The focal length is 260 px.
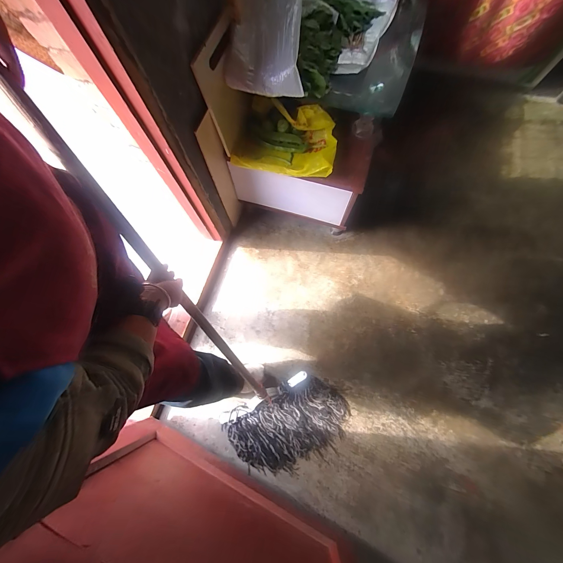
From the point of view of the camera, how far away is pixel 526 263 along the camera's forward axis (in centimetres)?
117.7

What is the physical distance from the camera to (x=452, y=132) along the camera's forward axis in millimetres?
1314

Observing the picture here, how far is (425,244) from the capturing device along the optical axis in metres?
1.192

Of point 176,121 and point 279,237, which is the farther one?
point 279,237

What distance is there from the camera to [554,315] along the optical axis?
1.107m

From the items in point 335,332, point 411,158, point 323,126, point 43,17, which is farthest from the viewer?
point 411,158

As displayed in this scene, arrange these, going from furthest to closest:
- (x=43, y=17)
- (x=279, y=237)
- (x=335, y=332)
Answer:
(x=279, y=237) > (x=335, y=332) > (x=43, y=17)

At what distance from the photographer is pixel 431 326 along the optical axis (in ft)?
3.637

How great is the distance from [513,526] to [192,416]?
1238 mm

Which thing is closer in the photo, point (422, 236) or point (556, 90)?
point (422, 236)

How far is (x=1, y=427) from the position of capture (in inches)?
5.11

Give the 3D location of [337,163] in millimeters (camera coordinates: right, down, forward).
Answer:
(202, -422, 919)

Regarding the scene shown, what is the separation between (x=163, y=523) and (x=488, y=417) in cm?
114.9

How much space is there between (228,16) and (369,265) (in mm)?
992

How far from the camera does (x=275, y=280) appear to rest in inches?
46.75

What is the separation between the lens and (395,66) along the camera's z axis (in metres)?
1.674

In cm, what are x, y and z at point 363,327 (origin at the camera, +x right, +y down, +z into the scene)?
(35.7, 20.2, 111.2)

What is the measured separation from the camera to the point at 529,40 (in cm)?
126.8

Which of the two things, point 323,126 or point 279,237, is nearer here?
point 323,126

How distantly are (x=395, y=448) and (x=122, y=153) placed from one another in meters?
1.407

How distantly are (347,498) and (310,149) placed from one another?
50.15 inches

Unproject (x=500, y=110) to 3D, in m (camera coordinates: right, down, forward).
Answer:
(1.194, -0.934, 1.401)

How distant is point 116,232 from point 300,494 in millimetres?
1052
